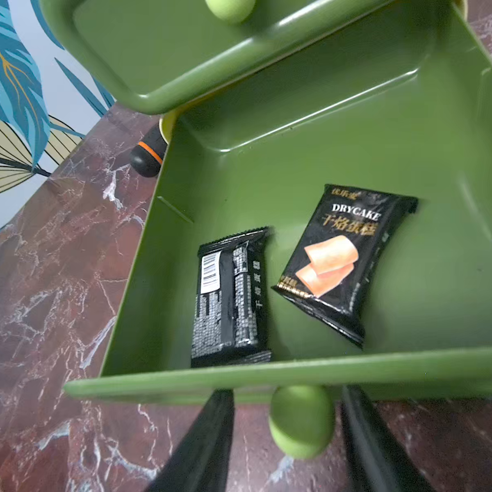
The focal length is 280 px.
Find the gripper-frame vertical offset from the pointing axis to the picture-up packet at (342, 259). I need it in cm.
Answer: Up: 1.7 centimeters
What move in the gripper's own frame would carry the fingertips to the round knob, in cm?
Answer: Right: 0.4 centimeters; down: 0.4 centimeters; back: 0.5 centimeters
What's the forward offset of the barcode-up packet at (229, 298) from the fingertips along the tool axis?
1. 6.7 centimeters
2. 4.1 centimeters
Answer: 1.
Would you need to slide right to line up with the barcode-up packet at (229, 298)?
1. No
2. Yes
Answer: 1.
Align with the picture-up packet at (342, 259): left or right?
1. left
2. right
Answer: 2.
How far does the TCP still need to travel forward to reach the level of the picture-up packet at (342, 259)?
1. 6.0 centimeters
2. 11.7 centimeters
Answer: 1.
